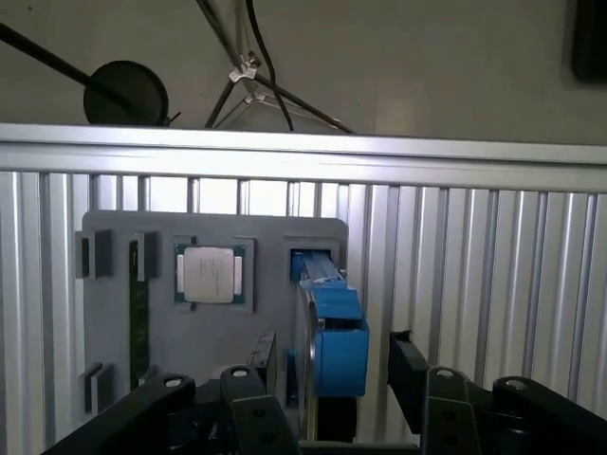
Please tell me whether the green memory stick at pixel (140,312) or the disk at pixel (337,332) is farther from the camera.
the green memory stick
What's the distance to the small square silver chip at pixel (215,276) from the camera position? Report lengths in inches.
11.1 in
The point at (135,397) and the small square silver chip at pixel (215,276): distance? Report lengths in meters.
0.186 m
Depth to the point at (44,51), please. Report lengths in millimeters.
755 mm
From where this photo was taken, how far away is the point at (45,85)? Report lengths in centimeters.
111.5 cm
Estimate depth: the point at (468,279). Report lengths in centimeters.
30.7 cm
